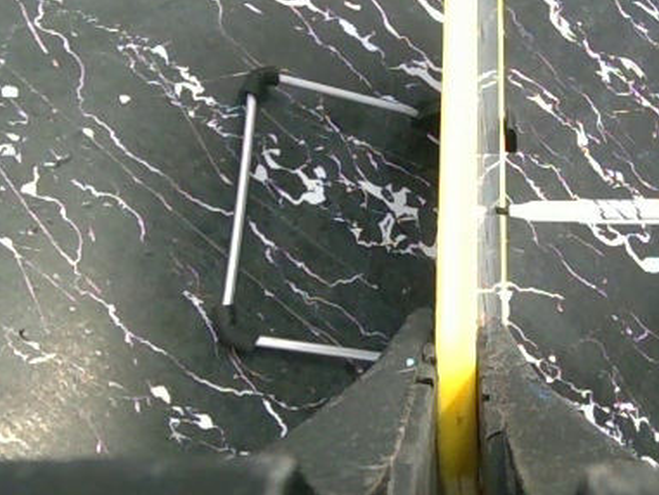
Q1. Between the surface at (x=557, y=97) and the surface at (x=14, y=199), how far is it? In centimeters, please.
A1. ~36.1 cm

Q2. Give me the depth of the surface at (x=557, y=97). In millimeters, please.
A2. 529 mm.

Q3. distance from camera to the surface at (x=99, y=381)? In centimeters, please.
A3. 33.2 cm.

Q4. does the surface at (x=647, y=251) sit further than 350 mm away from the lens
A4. yep

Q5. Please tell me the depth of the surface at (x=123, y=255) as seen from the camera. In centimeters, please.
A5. Somewhere near 35.7 cm.

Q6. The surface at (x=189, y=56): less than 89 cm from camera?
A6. yep

